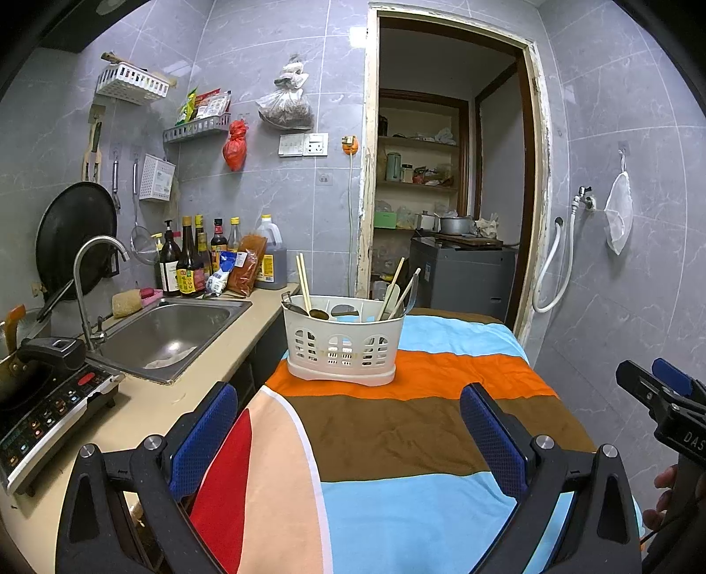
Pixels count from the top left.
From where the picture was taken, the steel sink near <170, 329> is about 747mm away.
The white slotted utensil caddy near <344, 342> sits 409mm from the camera.
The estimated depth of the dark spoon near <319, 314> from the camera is 412mm.
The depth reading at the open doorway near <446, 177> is 2000mm.
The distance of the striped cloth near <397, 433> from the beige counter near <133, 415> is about 399mm.
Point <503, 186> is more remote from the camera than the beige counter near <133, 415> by 1114mm.
